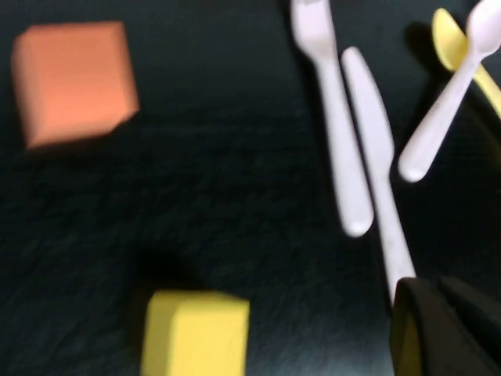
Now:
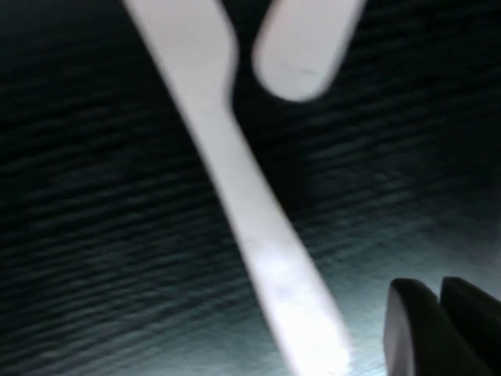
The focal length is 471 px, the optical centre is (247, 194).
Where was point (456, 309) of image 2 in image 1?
on the gripper
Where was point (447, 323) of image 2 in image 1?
on the gripper
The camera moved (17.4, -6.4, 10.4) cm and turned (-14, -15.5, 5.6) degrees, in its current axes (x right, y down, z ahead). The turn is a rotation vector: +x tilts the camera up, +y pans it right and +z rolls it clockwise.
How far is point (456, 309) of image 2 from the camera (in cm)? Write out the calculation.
Match in image 1: it moves with the camera, so can't triangulate
Depth by eye ≈ 10.3 cm
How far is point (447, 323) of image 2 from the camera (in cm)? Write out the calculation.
Match in image 1: it moves with the camera, so can't triangulate
Depth by eye ≈ 8.9 cm
